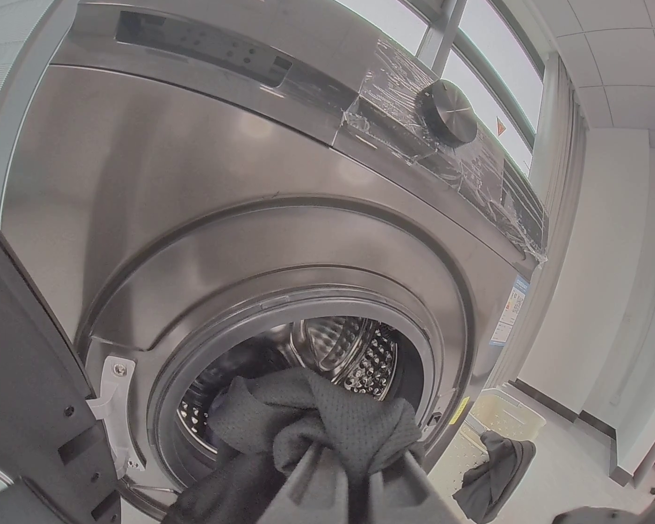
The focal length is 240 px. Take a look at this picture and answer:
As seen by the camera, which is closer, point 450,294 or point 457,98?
point 457,98

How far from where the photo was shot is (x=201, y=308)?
0.156 m

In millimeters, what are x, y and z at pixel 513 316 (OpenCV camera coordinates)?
(288, 80, 305)

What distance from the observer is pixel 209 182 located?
0.446 ft

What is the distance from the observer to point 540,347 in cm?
162.7

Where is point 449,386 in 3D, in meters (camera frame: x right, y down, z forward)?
(0.170, 0.174, 0.287)

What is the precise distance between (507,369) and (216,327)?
2400mm

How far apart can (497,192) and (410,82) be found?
0.477 ft

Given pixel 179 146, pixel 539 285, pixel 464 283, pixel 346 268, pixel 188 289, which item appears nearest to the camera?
pixel 179 146

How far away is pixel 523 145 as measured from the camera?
1.439 metres

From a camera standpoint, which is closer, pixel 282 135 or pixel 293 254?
pixel 282 135

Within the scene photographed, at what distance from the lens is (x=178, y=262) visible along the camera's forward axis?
0.472ft

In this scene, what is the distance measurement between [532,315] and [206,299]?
7.740ft

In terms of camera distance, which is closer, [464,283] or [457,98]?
[457,98]

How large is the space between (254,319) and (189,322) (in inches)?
1.82

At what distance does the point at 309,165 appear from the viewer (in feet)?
0.505

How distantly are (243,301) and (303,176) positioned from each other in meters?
0.094

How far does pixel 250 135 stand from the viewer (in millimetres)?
138

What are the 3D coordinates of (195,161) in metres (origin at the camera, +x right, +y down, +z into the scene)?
(-0.078, -0.060, 0.131)

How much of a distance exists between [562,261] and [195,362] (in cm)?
268.7

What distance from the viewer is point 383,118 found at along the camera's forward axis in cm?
15.8

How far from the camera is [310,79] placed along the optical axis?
5.36 inches

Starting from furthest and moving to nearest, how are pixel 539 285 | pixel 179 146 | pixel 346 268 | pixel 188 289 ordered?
pixel 539 285 → pixel 346 268 → pixel 188 289 → pixel 179 146
